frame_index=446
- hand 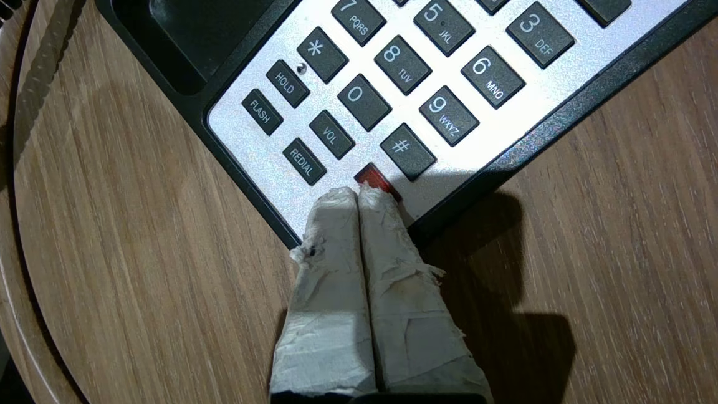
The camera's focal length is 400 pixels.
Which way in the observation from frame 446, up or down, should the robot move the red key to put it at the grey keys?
Up.
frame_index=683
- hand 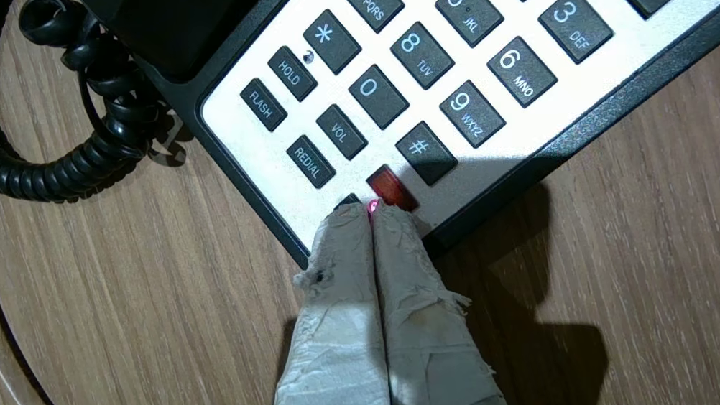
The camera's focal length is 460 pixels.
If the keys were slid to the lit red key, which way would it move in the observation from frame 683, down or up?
Down.
